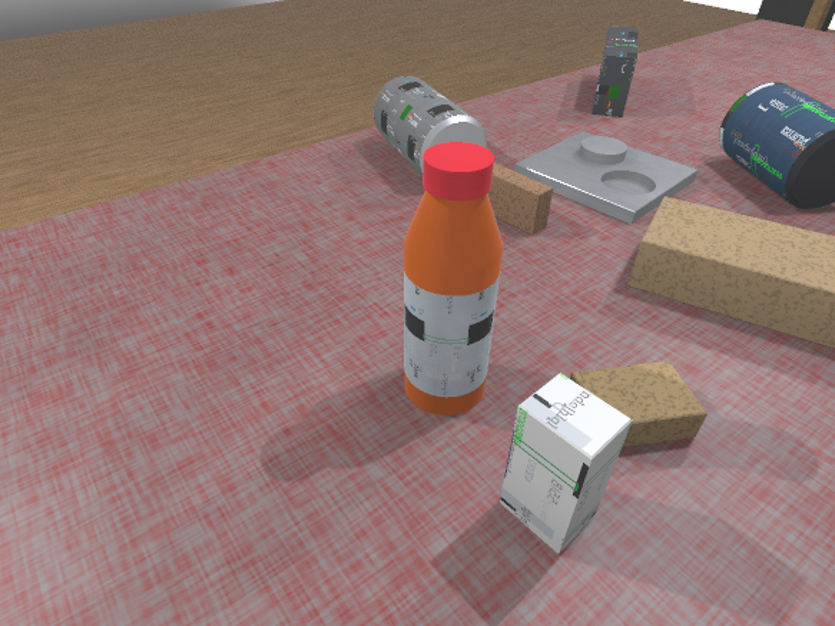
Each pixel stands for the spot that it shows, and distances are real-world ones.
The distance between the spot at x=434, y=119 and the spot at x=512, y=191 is 9.5 cm.
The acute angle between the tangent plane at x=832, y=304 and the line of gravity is 0°.
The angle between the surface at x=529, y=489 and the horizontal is 90°.
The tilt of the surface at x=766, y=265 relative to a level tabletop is 1°.
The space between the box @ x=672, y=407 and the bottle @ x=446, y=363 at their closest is 4.6 cm.
